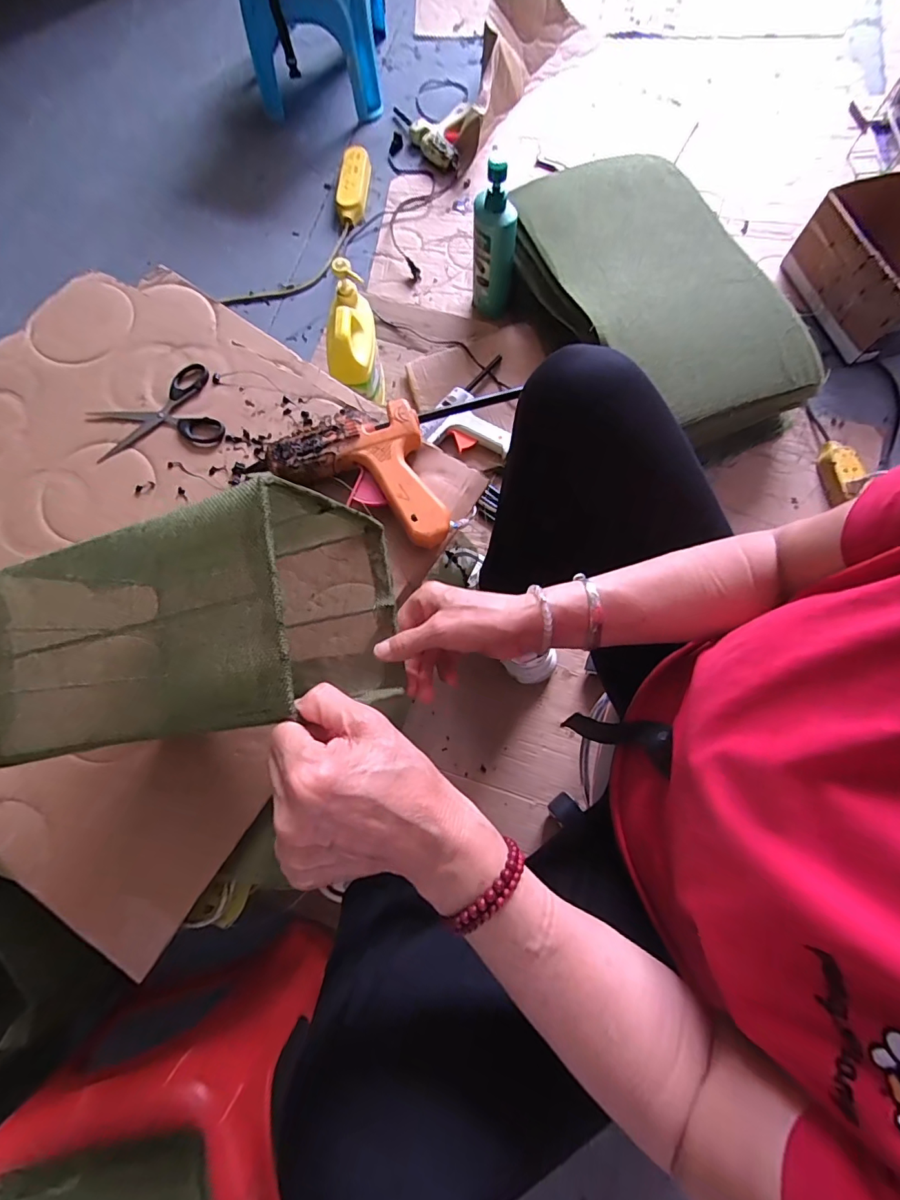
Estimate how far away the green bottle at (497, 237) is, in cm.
86.7
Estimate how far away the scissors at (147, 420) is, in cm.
53.2
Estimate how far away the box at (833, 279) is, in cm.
90.1
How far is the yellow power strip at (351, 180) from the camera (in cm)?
106.6
